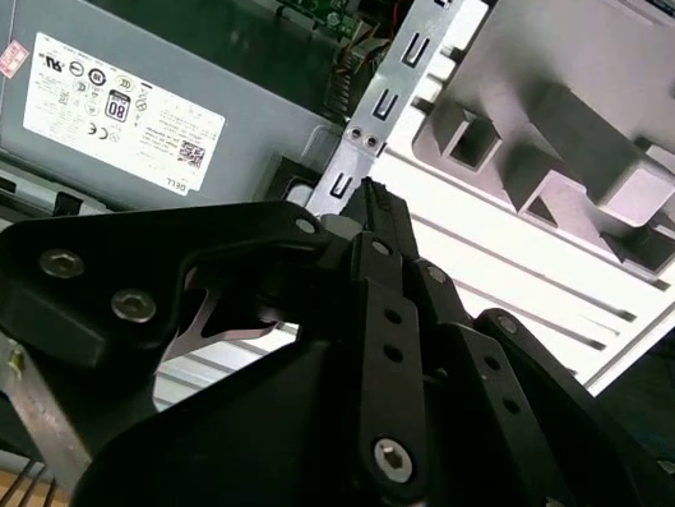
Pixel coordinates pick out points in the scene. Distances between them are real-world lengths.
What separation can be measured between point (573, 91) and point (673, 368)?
5.215 feet

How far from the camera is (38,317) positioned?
7.0 cm

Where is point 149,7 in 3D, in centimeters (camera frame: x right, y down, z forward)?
(-8.0, -10.5, 21.1)

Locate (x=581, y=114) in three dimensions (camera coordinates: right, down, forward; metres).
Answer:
(0.144, -0.082, 0.295)

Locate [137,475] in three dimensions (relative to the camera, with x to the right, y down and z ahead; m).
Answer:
(-0.022, 0.024, 0.056)

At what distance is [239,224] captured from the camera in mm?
105

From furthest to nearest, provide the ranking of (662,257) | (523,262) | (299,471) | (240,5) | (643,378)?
(643,378), (523,262), (662,257), (240,5), (299,471)

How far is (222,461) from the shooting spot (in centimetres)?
6.2

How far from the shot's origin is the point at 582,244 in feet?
1.36

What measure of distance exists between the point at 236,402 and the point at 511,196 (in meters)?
0.33

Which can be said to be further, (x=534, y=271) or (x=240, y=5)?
(x=534, y=271)

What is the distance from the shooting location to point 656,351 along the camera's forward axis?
1.53 metres

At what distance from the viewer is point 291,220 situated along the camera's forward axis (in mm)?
115

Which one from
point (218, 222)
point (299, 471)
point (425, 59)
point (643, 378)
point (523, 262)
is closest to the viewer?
point (299, 471)

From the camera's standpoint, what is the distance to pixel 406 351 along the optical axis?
8.6cm

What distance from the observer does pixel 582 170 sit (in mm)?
261

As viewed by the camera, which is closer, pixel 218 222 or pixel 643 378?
pixel 218 222

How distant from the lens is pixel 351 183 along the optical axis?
8.09 inches

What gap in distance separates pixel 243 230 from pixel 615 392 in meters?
1.85

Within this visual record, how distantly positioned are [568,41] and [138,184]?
0.28 metres

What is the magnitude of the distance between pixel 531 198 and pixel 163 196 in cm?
24.0

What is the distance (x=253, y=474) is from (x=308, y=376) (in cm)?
2.1

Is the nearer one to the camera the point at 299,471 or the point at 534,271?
the point at 299,471
